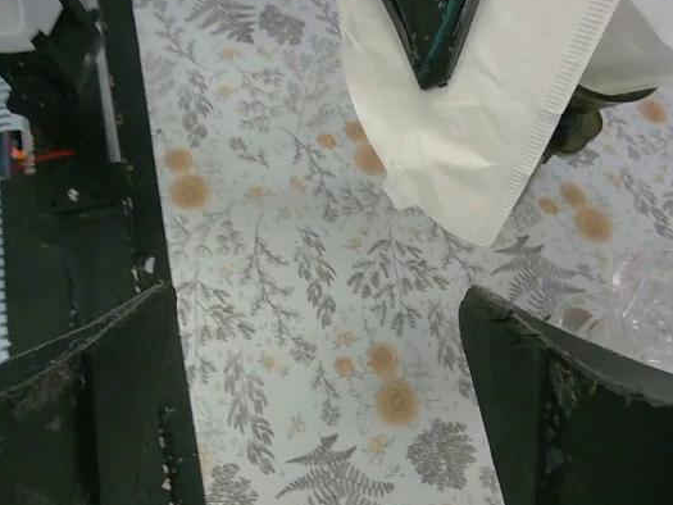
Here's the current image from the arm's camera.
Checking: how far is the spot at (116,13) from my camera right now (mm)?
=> 593 millimetres.
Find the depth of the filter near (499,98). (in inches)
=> 8.0 inches.
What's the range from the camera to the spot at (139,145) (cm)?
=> 52.9 centimetres.
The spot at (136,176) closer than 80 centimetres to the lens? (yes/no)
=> Yes.
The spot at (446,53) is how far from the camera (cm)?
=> 20.4 centimetres.
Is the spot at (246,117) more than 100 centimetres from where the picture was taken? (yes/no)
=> No.
